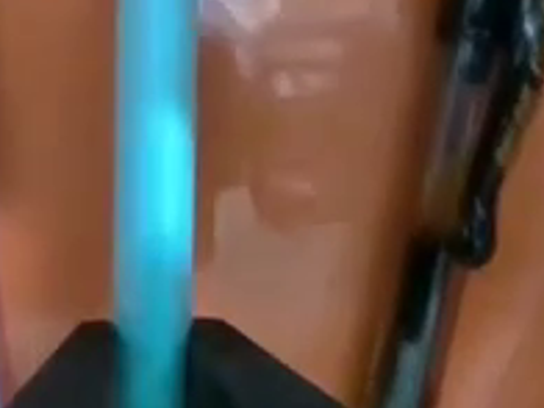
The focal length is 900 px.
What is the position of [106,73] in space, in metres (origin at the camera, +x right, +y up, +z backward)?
(-0.021, 0.016, -0.109)

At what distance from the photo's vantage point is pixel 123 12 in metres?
0.100

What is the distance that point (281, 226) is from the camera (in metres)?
0.124

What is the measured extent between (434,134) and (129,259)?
0.153 feet

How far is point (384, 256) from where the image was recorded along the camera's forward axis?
129 mm

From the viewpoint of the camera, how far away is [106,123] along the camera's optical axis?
0.366ft

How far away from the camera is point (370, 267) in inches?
5.09

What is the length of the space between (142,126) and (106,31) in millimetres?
16

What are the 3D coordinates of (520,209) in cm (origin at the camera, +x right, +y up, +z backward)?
(3.3, -0.1, -13.3)

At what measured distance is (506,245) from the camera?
135 millimetres

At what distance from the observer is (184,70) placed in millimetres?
101

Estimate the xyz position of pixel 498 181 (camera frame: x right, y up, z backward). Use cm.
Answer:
(2.8, 0.3, -12.7)

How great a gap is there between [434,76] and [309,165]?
1.9 centimetres

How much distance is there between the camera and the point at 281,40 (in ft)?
0.377

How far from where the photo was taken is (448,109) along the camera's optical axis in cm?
12.2

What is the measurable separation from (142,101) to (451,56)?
42 mm
